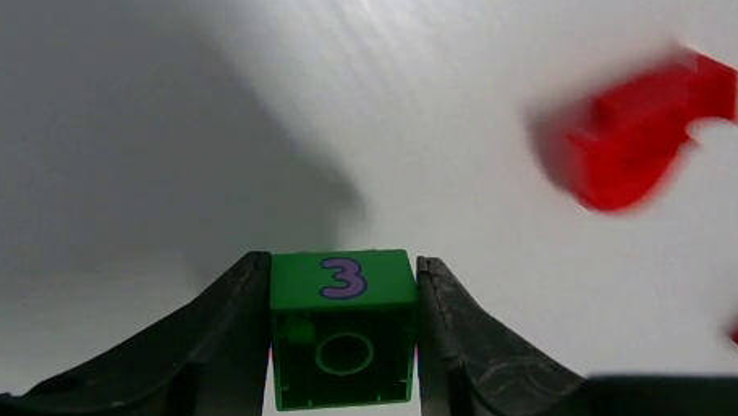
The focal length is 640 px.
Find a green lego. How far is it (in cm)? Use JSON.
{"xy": [342, 306], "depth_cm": 12.5}
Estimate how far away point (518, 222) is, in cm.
19.1
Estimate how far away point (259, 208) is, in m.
0.16
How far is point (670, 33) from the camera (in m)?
0.17
